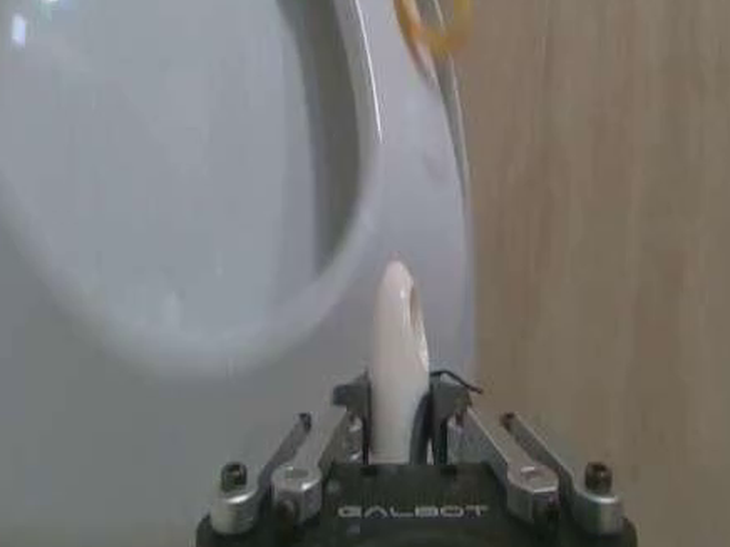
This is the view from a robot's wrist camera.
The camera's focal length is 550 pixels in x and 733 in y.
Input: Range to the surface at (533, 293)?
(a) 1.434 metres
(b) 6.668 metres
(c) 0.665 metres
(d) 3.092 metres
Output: c
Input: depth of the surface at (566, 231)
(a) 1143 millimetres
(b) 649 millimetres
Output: b
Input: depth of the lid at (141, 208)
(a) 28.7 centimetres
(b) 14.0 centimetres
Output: a
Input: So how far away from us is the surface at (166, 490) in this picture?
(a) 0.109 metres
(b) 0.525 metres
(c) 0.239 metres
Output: c
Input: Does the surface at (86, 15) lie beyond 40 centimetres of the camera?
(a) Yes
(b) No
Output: b
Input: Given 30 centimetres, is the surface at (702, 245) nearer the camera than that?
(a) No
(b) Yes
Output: a
